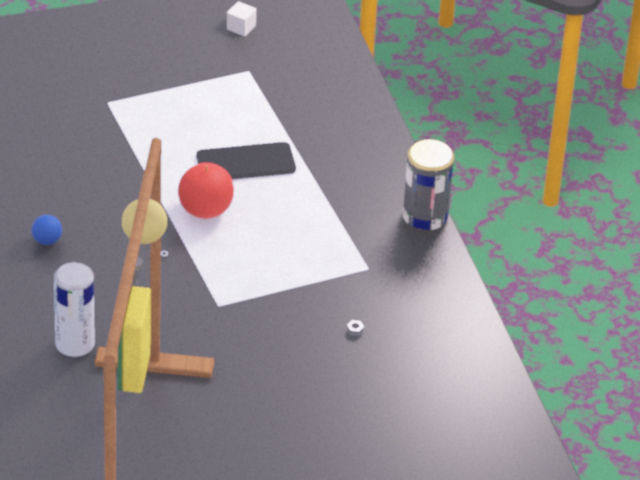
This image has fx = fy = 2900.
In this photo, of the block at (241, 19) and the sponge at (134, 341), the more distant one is the block.
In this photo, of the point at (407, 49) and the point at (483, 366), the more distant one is the point at (407, 49).
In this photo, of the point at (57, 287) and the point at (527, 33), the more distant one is the point at (527, 33).
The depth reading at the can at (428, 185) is 4.1 m.
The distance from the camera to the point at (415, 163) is 4.1 m.
